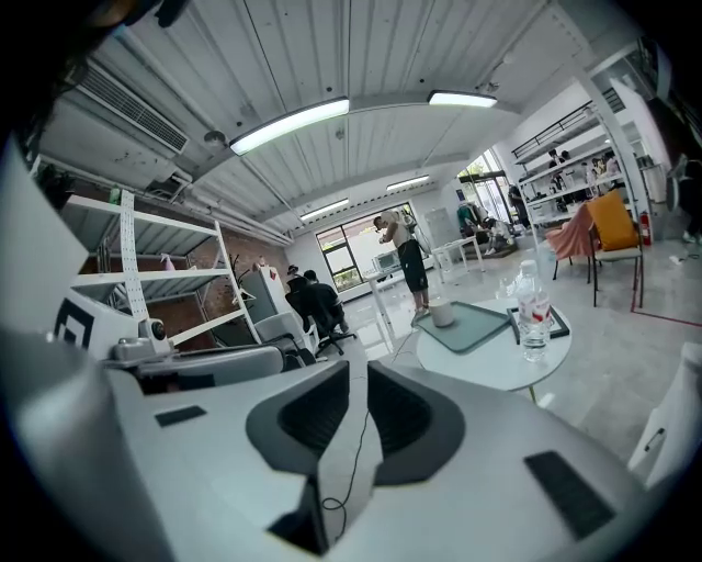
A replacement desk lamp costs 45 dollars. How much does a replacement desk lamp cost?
45 dollars

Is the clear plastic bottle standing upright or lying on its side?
Standing upright

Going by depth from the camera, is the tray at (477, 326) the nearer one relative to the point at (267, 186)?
Yes

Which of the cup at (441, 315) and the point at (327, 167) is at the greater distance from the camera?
The point at (327, 167) is deeper.

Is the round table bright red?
No, the round table is white.

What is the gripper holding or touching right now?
The gripper isn't holding anything.

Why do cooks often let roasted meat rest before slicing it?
Resting helps the meat keep more of its juices when it is cut.

